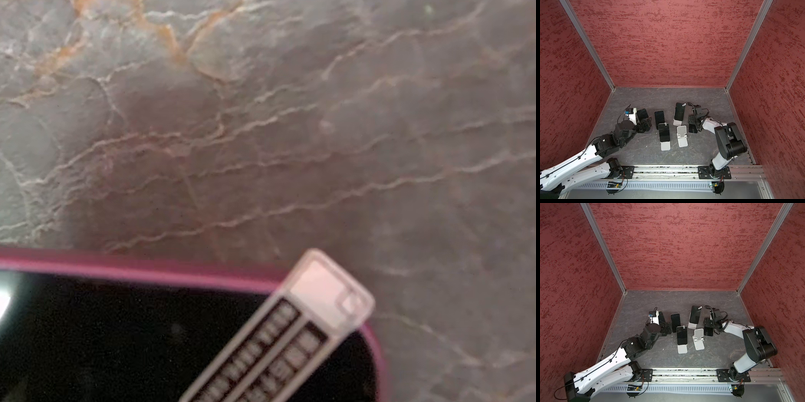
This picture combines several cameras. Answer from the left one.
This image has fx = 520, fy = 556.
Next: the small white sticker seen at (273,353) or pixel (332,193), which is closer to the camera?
The small white sticker seen at (273,353).
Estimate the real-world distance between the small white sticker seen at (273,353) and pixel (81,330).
1.1 in.
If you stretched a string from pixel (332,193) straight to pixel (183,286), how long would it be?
2.1 in.
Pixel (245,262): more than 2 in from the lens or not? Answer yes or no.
Yes.
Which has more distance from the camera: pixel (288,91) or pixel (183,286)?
Pixel (288,91).
